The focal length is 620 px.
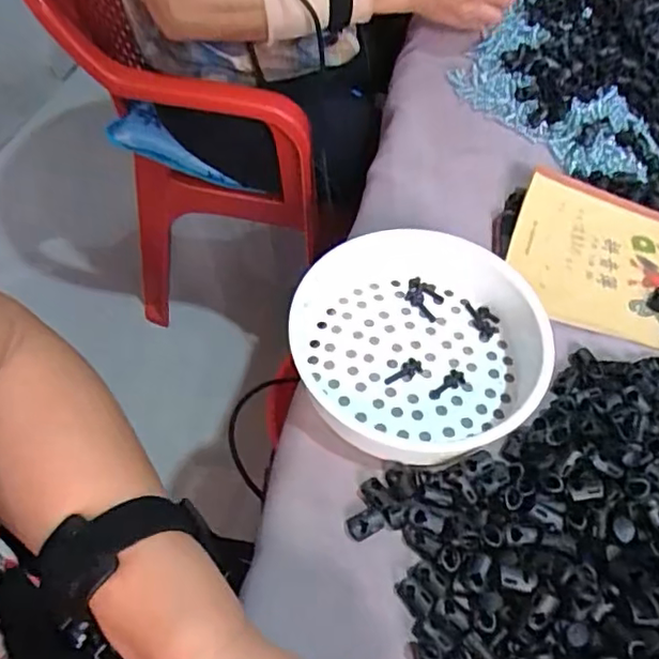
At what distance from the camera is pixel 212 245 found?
3.865ft

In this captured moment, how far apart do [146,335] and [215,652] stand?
92.3 centimetres

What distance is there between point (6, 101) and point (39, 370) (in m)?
1.411

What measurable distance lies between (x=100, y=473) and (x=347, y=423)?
15.9 centimetres

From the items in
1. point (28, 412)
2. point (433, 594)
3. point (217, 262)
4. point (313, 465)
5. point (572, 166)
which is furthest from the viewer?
point (217, 262)

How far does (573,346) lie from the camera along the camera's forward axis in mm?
443

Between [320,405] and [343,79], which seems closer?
[320,405]

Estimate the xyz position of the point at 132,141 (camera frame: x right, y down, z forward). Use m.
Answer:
(-0.257, -0.245, 0.809)

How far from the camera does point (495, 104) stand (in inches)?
24.34

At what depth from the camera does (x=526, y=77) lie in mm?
623

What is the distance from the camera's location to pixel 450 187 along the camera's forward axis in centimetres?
54.4

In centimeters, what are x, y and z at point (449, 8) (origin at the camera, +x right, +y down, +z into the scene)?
(12.5, -33.4, 64.6)

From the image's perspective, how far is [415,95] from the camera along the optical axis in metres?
0.633

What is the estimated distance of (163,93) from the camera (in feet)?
2.117

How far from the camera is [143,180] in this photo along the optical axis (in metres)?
0.857

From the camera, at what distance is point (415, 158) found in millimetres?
564

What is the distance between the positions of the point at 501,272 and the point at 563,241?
10.1cm

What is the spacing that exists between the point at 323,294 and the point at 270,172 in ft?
1.248

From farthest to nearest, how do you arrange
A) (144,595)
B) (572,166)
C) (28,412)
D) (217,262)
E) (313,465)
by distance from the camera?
1. (217,262)
2. (572,166)
3. (313,465)
4. (28,412)
5. (144,595)

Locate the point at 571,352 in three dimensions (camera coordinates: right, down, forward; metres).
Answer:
(0.171, 0.016, 0.439)

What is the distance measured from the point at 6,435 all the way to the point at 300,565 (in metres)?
0.169

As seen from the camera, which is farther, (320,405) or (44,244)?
(44,244)

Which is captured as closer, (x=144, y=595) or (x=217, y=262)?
(x=144, y=595)
